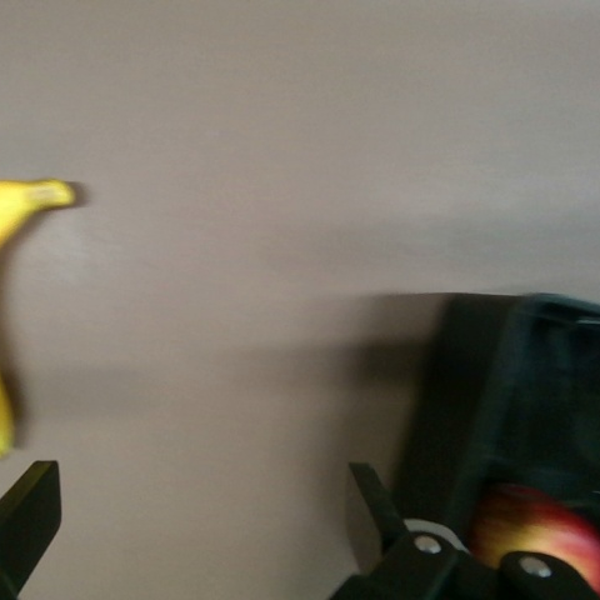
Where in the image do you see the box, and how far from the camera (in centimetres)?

529,400, 33.9 cm

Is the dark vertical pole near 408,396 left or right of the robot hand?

This photo doesn't show any dark vertical pole.

